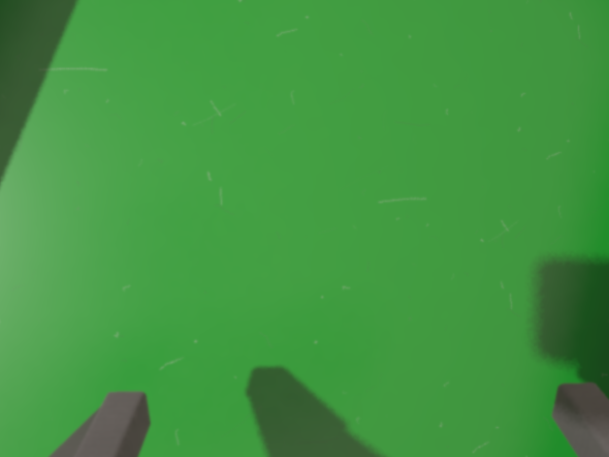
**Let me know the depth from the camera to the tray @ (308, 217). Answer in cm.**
About 15.7 centimeters

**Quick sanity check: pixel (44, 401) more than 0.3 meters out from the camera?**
No

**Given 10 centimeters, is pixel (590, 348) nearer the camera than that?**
No

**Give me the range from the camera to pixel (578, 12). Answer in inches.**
About 7.5 inches

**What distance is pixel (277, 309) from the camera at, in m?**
About 0.152 meters

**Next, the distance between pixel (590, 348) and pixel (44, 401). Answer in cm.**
About 17.9 centimeters

